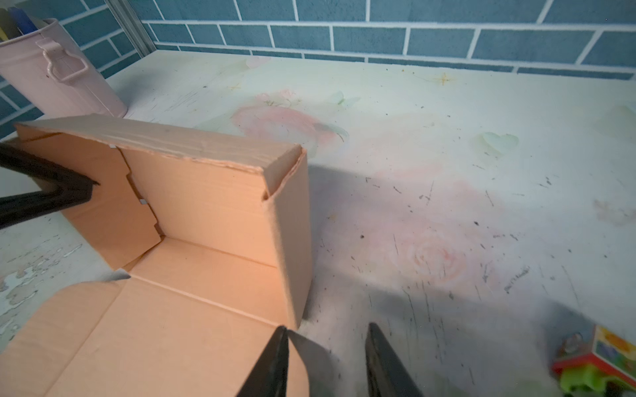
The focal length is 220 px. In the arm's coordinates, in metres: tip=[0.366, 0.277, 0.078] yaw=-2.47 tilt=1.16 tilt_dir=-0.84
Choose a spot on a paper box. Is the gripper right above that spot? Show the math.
Paper box: at (171, 331)
Where the gripper would land: (334, 359)
Gap right in the image ≈ -0.117 m
Gap up in the image ≈ 0.017 m
Image right, in the arm's axes = (cos(yaw), sin(yaw)) = (cos(-2.47), sin(-2.47)) = (-0.783, -0.622)
Image up, in the arm's axes = (-sin(yaw), cos(yaw)) = (0.622, -0.783)
Move = gap right × image right + gap up × image up = -0.117 × (-0.783, -0.622) + 0.017 × (0.622, -0.783) = (0.102, 0.059) m
New position = tip + move = (0.366, 0.277) + (0.102, 0.059) = (0.468, 0.336) m
Length of the move = √(0.102² + 0.059²) = 0.118 m
Lined up (within 0.02 m)? 0.118 ≥ 0.02, so no
